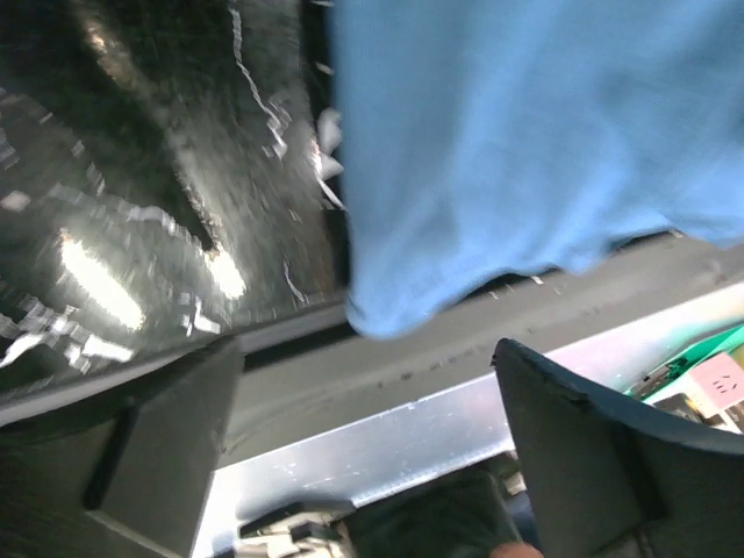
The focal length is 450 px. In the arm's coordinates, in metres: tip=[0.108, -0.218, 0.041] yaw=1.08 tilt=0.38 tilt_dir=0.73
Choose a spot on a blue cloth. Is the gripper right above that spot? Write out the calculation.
Blue cloth: pixel (526, 134)
Where the gripper would land: (350, 297)
Gap right in the picture: about 0.053 m
Gap up in the picture: about 0.054 m
Picture right, in the arm's axes = (cos(yaw), sin(yaw)) = (cos(1.08), sin(1.08)) = (0.471, 0.882)
Picture up, in the arm's axes = (-sin(yaw), cos(yaw)) = (-0.882, 0.471)
Move = gap right * picture right + gap up * picture up = 0.053 * (0.471, 0.882) + 0.054 * (-0.882, 0.471) = (-0.023, 0.072) m
New position = tip + move = (0.108, -0.218) + (-0.023, 0.072) = (0.085, -0.146) m
Length of the move = sqrt((-0.023)^2 + 0.072^2) = 0.076 m
Lined up (within 0.02 m)? 0.076 >= 0.02, so no
